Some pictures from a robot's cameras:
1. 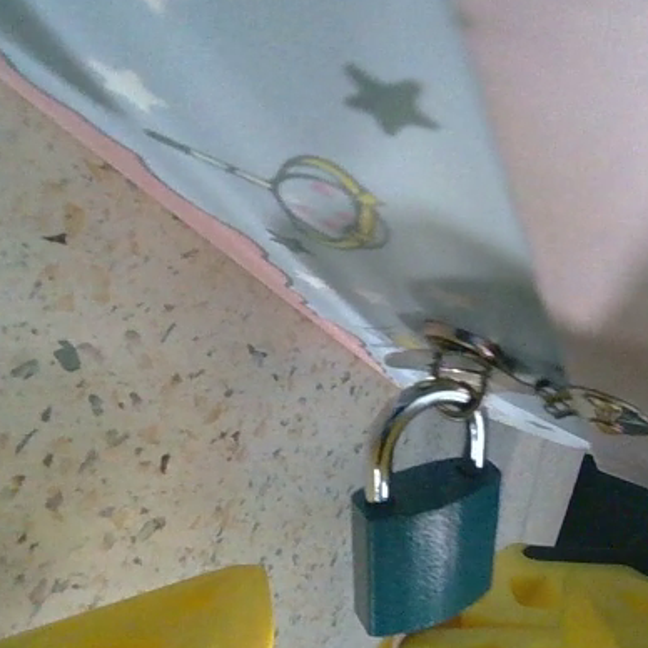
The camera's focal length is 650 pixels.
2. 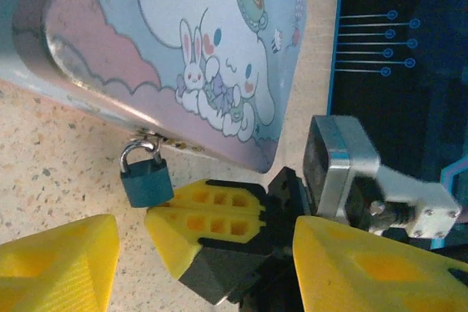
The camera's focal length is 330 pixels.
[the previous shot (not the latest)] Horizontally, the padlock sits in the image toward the right.
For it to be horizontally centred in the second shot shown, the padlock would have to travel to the right.
